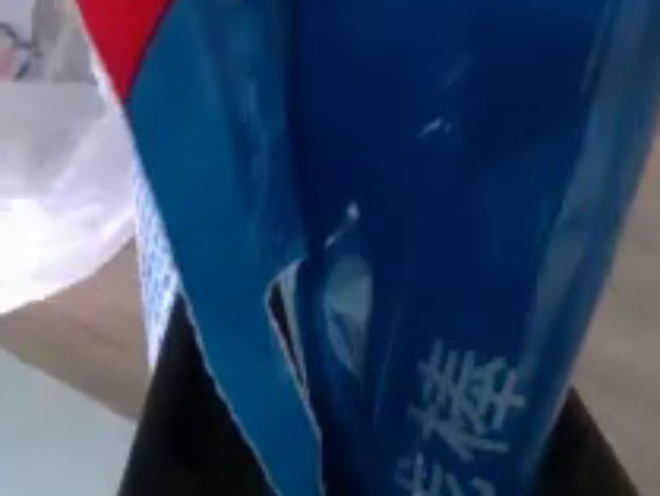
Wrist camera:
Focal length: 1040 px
* **proximity winner pixel (14, 187) vs pixel (55, 478):** pixel (14, 187)
* **pixel (20, 112) depth:** 0.571 m
* **range to pixel (96, 330):** 0.554 m
* **camera distance pixel (17, 478) minus pixel (14, 64):** 1.032 m
* **range pixel (96, 330) to pixel (20, 112):** 0.132 m
* **estimated 3D distance, pixel (17, 478) to pixel (55, 478):** 0.087 m
